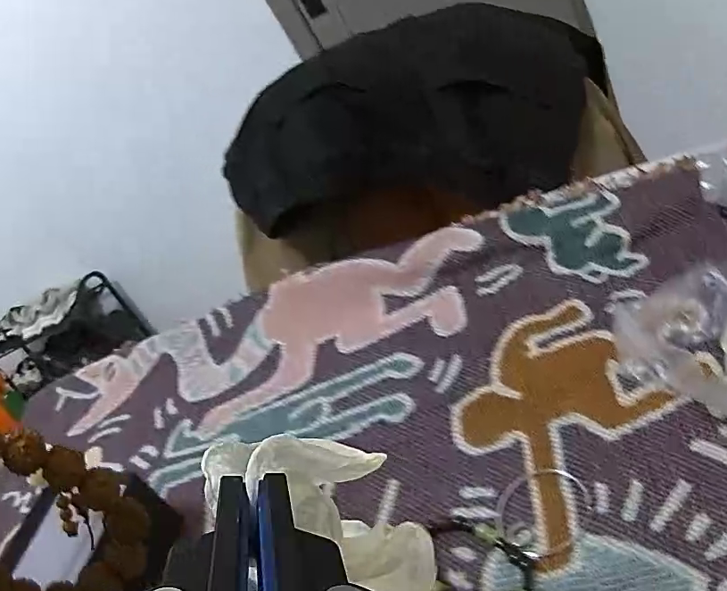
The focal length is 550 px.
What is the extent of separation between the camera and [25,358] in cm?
191.7

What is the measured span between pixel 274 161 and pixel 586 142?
37.0 centimetres

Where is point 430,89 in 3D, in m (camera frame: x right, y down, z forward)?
(0.086, -0.240, 0.613)

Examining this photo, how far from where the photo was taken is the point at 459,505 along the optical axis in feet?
0.937

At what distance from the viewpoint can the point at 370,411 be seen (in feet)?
1.226

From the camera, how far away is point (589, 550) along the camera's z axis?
0.763ft

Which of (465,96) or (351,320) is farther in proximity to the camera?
(465,96)

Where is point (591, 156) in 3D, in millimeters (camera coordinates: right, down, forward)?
(257, -154, 559)

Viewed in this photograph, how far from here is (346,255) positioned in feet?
2.312

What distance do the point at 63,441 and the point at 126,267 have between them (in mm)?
1524

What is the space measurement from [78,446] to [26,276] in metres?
1.771

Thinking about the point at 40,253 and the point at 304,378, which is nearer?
the point at 304,378

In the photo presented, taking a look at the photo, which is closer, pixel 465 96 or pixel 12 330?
pixel 465 96

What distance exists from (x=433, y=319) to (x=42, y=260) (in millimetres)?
1930

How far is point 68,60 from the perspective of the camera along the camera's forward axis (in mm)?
1466

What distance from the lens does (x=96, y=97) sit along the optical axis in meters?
1.549

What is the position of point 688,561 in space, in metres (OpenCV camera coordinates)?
(0.160, 0.114, 0.204)

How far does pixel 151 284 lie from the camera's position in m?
1.955

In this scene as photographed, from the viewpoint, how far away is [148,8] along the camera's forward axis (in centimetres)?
141.3

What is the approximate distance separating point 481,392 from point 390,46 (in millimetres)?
480

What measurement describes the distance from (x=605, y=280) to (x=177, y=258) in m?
1.744

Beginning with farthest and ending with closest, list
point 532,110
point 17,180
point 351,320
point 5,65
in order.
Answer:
point 17,180 > point 5,65 > point 532,110 > point 351,320

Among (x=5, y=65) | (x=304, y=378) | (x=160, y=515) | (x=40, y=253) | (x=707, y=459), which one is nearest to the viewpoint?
(x=707, y=459)
